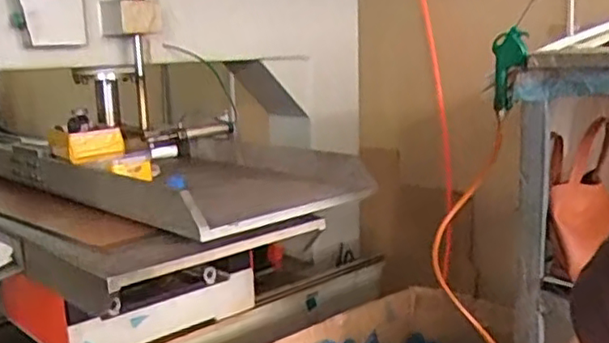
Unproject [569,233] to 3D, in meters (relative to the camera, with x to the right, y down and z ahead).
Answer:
(0.425, 0.099, 1.038)

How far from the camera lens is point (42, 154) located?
1.731 metres

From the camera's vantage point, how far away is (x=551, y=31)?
2224 millimetres

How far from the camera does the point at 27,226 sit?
139.7cm

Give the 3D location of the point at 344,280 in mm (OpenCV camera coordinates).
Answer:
(116, 315, 1871)

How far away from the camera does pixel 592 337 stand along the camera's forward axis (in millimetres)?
219

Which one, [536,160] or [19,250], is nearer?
[536,160]

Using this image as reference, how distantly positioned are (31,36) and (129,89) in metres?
0.437

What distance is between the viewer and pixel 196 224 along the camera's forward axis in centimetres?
123.6

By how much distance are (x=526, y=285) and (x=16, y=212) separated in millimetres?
1127

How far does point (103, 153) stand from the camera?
158.5cm

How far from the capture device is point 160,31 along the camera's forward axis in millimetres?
1863

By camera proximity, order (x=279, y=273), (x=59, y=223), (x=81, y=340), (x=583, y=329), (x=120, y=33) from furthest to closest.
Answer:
(x=279, y=273)
(x=120, y=33)
(x=59, y=223)
(x=81, y=340)
(x=583, y=329)

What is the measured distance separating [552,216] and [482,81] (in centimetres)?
127.5

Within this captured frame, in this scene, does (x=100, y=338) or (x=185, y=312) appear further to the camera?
(x=185, y=312)

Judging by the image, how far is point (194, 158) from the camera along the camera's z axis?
187.2cm

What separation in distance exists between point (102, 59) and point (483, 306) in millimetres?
1206

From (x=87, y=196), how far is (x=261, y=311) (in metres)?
0.526

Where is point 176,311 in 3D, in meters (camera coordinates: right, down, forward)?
(-0.284, 0.309, 1.432)

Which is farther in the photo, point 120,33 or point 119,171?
point 120,33

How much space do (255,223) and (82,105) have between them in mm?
1044

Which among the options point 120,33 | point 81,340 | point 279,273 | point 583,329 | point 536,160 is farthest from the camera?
point 279,273

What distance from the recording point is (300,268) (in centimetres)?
239.9
